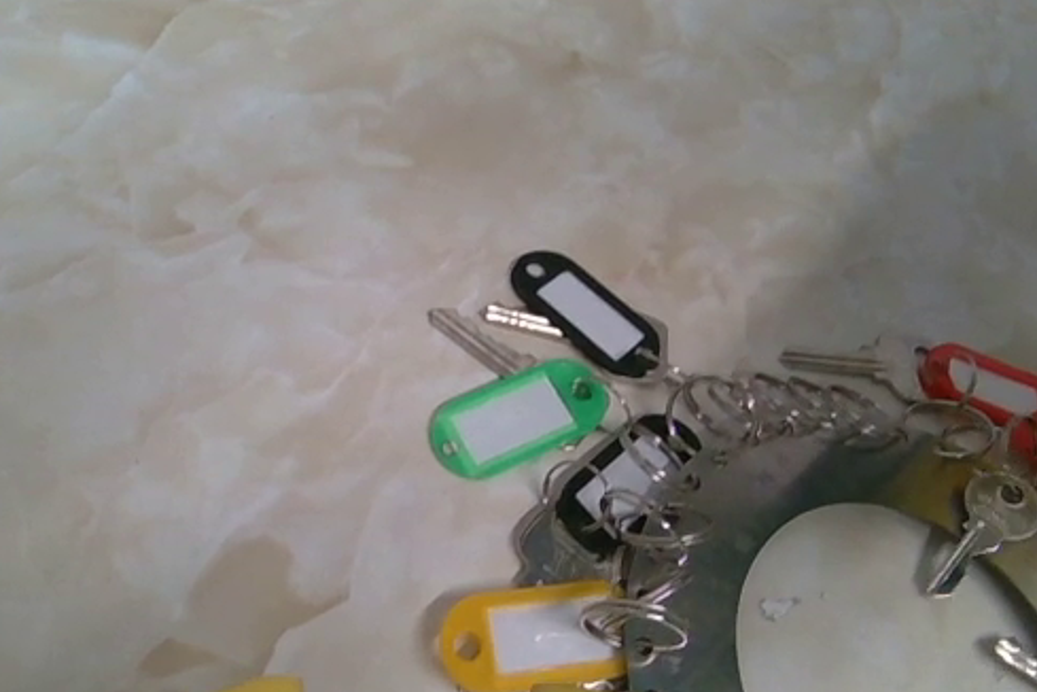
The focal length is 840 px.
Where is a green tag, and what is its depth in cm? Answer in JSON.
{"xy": [516, 417], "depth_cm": 21.3}
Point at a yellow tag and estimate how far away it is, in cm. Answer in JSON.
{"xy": [529, 635], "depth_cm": 18.8}
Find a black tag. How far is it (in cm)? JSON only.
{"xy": [586, 308], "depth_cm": 23.4}
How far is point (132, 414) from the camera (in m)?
0.200
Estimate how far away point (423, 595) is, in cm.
19.0
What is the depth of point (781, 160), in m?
0.283
